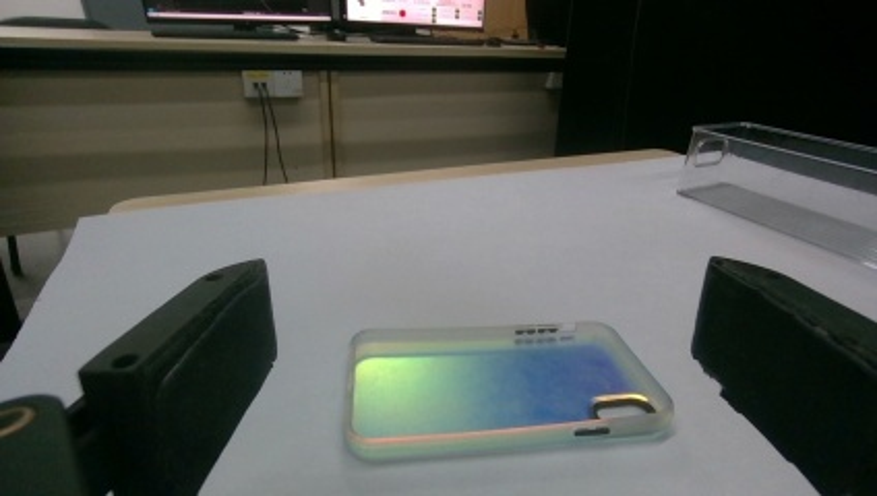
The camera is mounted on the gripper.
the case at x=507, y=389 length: 15.9 cm
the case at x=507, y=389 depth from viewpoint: 22.2 cm
